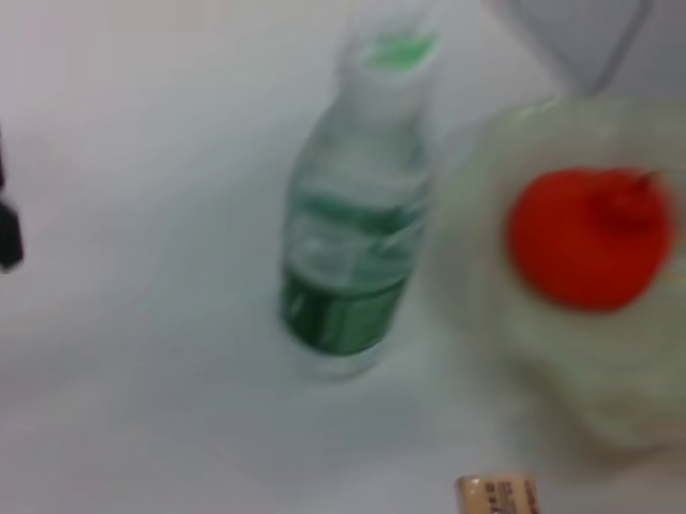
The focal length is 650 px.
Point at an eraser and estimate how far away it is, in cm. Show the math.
Location: (496, 494)
Endpoints: (457, 494), (537, 494)
Apparent span = 537 - 457 = 80 px
Actual span ≈ 3.9 cm
Depth = focal length * actual span / apparent span = 650 * 3.9 / 80 = 31.7 cm
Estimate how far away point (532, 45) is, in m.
0.509
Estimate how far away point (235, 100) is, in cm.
43.7
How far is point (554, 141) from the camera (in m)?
0.388
